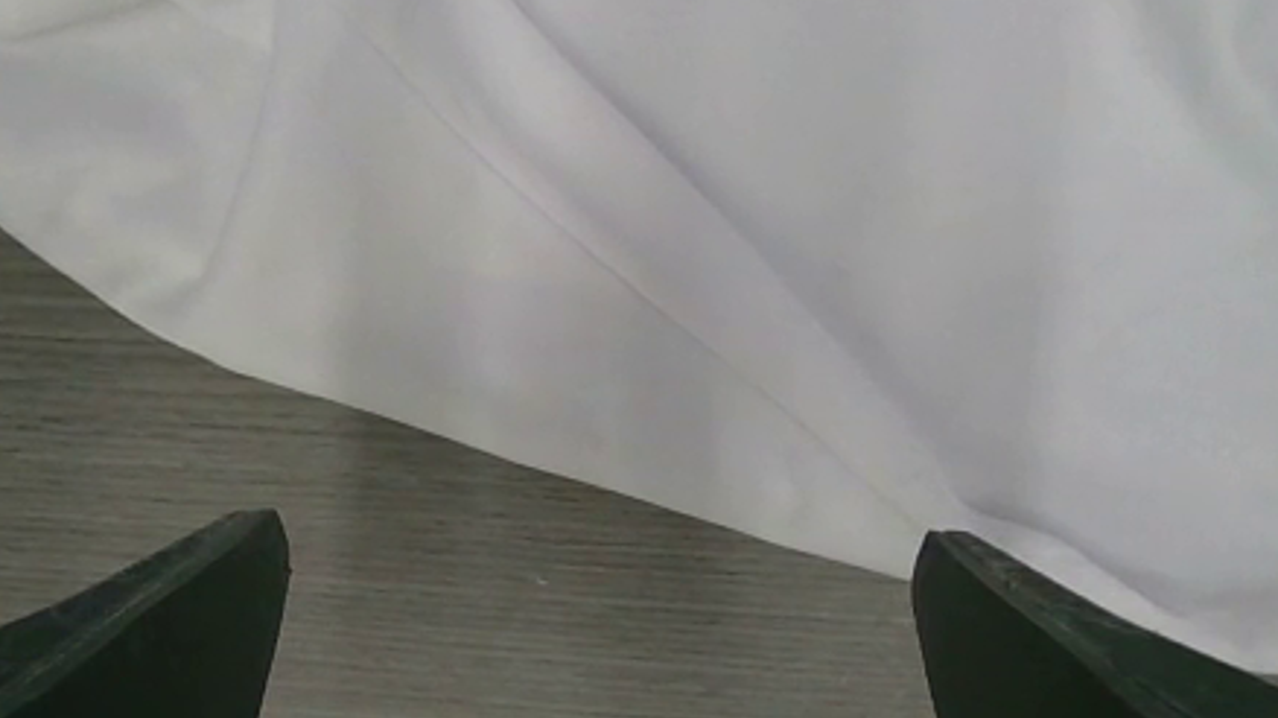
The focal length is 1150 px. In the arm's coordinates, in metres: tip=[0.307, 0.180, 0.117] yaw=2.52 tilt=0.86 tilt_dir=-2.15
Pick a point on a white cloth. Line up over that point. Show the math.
White cloth: at (838, 141)
Where the gripper would land: (622, 494)
Offset right in the image ≈ 0.045 m
Offset up in the image ≈ 0.076 m
Image right, in the arm's axes = (cos(yaw), sin(yaw)) = (cos(2.52), sin(2.52)) = (-0.813, 0.582)
Image up, in the arm's axes = (-sin(yaw), cos(yaw)) = (-0.582, -0.813)
Move = offset right × image right + offset up × image up = 0.045 × (-0.813, 0.582) + 0.076 × (-0.582, -0.813) = (-0.081, -0.036) m
New position = tip + move = (0.307, 0.180) + (-0.081, -0.036) = (0.226, 0.144) m
Length of the move = √((-0.081)² + (-0.036)²) = 0.089 m
Lined up before moving (within 0.02 m)? 0.089 ≥ 0.02, so no
